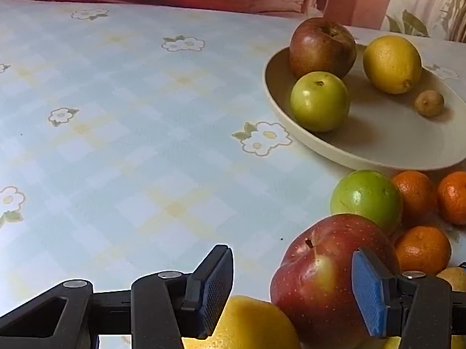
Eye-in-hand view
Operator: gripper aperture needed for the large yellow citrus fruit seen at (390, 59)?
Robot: Around 5.5 cm
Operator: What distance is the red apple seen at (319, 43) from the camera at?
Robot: Around 35.7 cm
